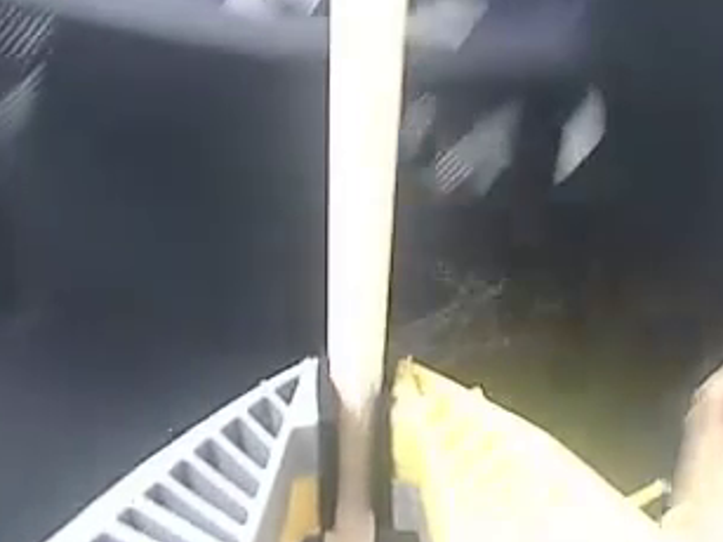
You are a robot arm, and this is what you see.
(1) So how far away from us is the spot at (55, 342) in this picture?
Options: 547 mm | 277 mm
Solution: 547 mm
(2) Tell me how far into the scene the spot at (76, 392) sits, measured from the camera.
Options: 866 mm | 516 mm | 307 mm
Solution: 516 mm
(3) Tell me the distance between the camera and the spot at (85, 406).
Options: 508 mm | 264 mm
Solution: 508 mm
